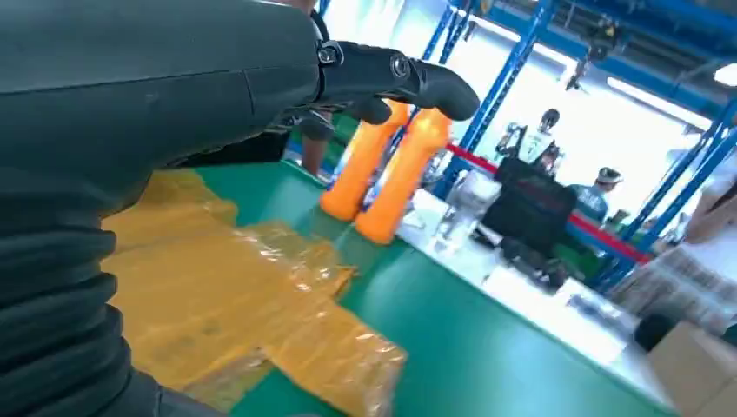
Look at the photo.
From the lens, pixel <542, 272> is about 951 millimetres away.
